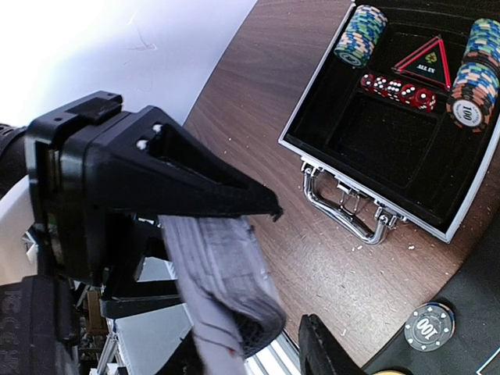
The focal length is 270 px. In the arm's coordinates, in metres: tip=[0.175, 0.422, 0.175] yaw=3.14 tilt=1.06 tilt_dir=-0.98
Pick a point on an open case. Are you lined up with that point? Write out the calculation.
Open case: at (391, 141)
Spot straight below the gripper: (258, 328)
Offset right in the picture: about 0.030 m
Offset up in the picture: about 0.139 m
Picture right, in the arm's axes = (cos(yaw), sin(yaw)) = (cos(3.14), sin(3.14)) = (-1.000, 0.002)
Picture up, in the arm's axes = (-sin(yaw), cos(yaw)) = (-0.002, -1.000)
Move = offset right * picture right + offset up * picture up = 0.030 * (-1.000, 0.002) + 0.139 * (-0.002, -1.000) = (-0.030, -0.139) m
Goal = tip + move = (0.175, 0.422) + (-0.030, -0.139) = (0.145, 0.283) m
Distance to move = sqrt((-0.030)^2 + (-0.139)^2) = 0.142 m
Lined up (within 0.02 m)? 0.142 >= 0.02, so no
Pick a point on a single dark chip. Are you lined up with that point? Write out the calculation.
Single dark chip: at (429, 326)
Spot straight below the gripper: (258, 328)
Offset right in the picture: about 0.037 m
Offset up in the picture: about -0.027 m
Picture right, in the arm's axes = (cos(yaw), sin(yaw)) = (cos(3.14), sin(3.14)) = (-1.000, 0.002)
Picture up, in the arm's axes = (-sin(yaw), cos(yaw)) = (-0.002, -1.000)
Move = offset right * picture right + offset up * picture up = 0.037 * (-1.000, 0.002) + (-0.027) * (-0.002, -1.000) = (-0.037, 0.027) m
Goal = tip + move = (0.175, 0.422) + (-0.037, 0.027) = (0.138, 0.449) m
Distance to move = sqrt((-0.037)^2 + 0.027^2) = 0.046 m
Lined up (within 0.02 m)? 0.046 >= 0.02, so no
